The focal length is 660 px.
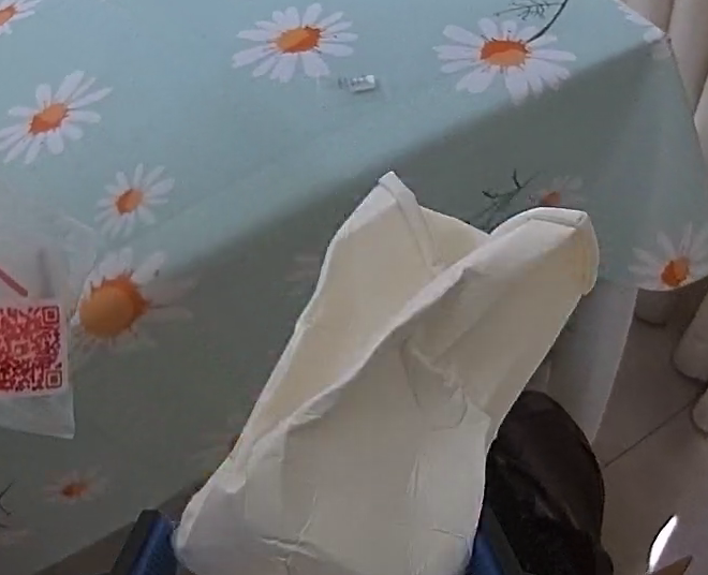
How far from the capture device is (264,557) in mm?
93

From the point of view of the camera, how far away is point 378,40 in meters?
0.30

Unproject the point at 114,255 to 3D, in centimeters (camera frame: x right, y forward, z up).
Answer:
(-9.5, 25.1, 1.4)

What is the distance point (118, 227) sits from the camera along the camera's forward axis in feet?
0.85

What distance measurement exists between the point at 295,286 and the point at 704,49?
57.6 cm

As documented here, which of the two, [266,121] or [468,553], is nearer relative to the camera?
[468,553]

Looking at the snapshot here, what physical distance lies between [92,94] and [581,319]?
363 mm

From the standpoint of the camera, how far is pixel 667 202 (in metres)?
0.35

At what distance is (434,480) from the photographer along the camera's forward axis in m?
0.11

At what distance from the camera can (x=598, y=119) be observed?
302 mm

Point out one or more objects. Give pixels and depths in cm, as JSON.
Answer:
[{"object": "dark trash bin", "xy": [546, 495], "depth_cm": 44.9}, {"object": "crumpled white tissue", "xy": [407, 419], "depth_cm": 10.9}]

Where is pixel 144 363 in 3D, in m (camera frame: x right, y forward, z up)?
(-0.088, 0.266, -0.031)

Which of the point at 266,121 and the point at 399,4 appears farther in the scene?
the point at 399,4

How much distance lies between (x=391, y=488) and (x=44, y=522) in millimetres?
295

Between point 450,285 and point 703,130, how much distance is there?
69.2cm

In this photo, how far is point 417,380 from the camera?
11.3 cm

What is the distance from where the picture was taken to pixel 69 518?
328 millimetres

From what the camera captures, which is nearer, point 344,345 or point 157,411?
point 344,345
